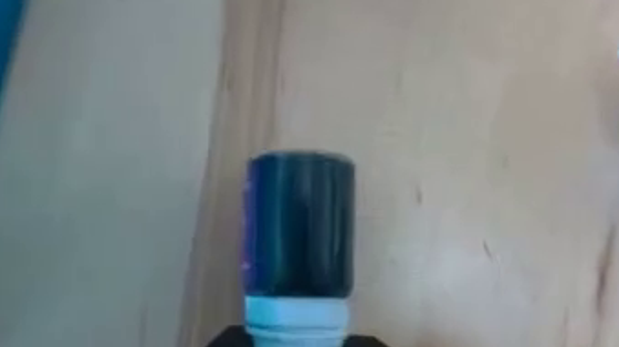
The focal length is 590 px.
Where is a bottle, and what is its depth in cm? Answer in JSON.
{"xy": [300, 181], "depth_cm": 9.4}
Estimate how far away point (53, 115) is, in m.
0.113
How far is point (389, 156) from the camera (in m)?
0.108
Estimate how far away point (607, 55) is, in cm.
10.6
